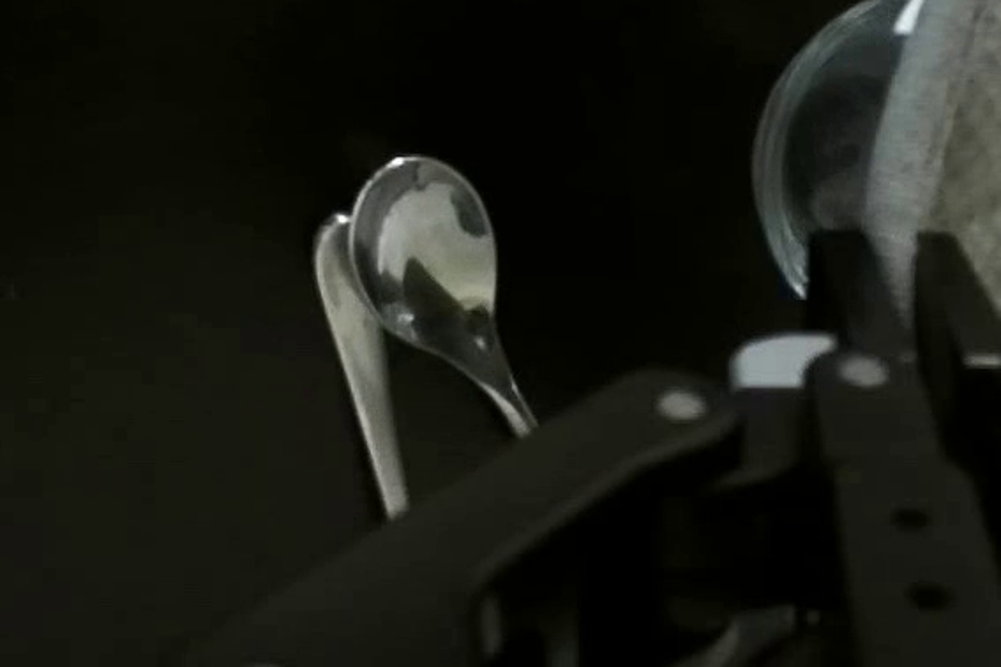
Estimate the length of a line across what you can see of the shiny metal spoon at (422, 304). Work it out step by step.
Actual size ≈ 2.9 cm
Edges: (377, 315), (496, 288)
Size in pixels = √((496 − 377)² + (315 − 288)²) = 122 px
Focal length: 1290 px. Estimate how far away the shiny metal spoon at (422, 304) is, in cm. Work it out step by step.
Distance = focal length × actual size ÷ size in pixels = 1290 × 2.9 ÷ 122 = 30.7 cm
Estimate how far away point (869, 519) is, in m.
0.10
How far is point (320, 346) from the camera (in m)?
0.29
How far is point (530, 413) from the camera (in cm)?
31.3
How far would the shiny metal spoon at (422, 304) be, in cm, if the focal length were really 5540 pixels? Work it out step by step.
Distance = focal length × actual size ÷ size in pixels = 5540 × 2.9 ÷ 122 = 131.7 cm
